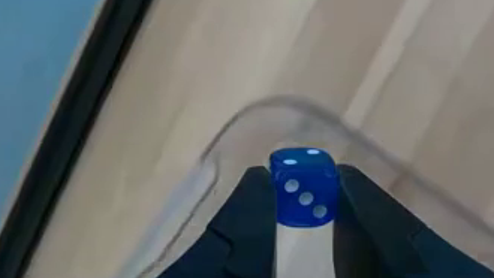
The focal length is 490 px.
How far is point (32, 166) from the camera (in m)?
0.334
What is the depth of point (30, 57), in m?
1.261
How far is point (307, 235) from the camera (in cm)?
29.5
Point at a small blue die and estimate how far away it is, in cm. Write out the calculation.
Pixel: (303, 168)
Endpoints: (304, 148), (304, 226)
Span in pixels = 226 − 148 = 78 px
True span ≈ 1.6 cm
Depth = focal length × true span / span in pixels = 490 × 1.6 / 78 = 10.1 cm
